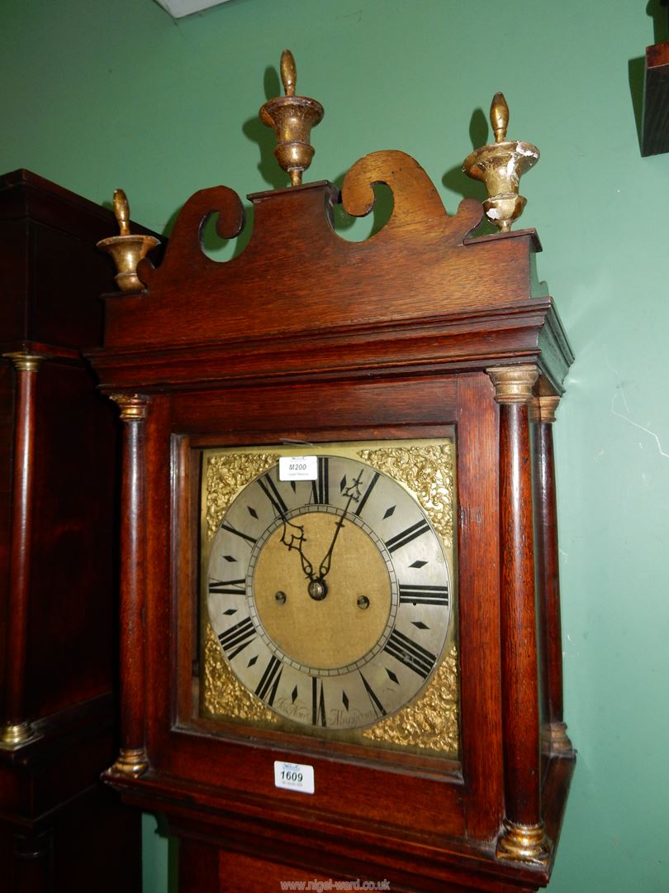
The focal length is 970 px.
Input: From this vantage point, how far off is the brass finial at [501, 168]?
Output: 0.936 metres from the camera.
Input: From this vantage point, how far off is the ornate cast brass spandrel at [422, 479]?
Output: 0.980 metres from the camera.
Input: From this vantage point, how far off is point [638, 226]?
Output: 1.184 metres from the camera.
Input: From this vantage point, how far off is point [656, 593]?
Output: 1.163 metres from the camera.
